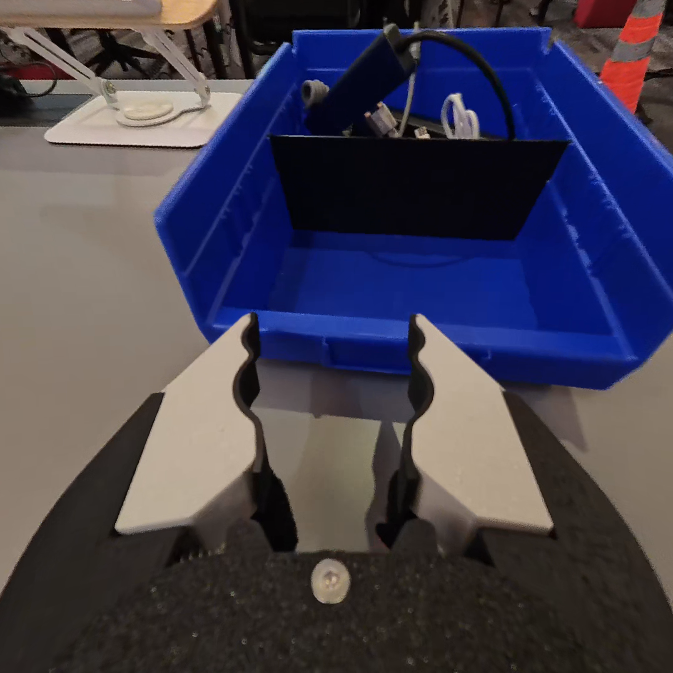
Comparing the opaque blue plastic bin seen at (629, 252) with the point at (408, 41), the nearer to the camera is the opaque blue plastic bin seen at (629, 252).
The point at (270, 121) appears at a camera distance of 246 mm.
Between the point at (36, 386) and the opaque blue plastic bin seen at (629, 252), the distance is 335 mm.
